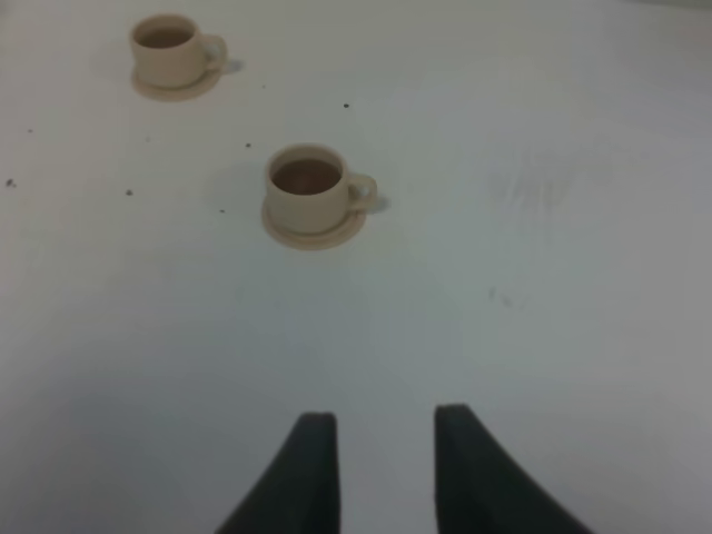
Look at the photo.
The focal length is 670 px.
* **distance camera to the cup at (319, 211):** 43.9 centimetres
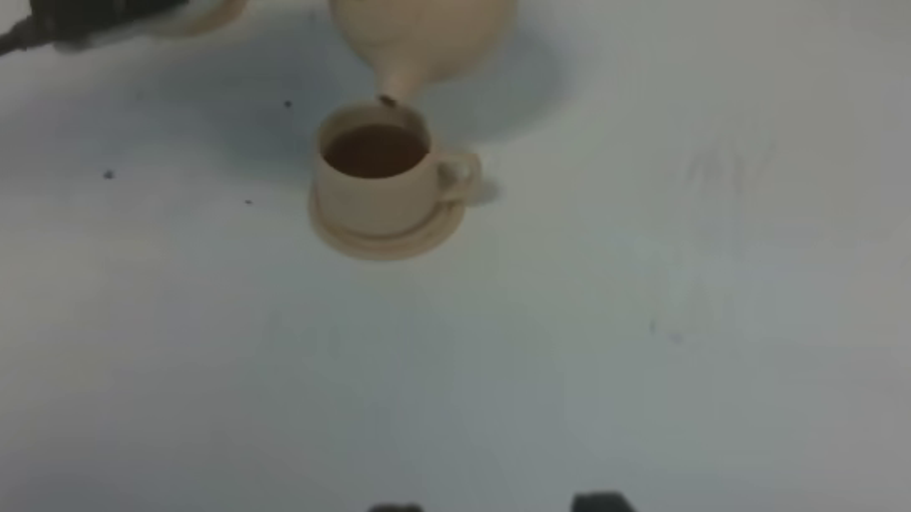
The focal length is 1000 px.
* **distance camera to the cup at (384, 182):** 42.7 centimetres
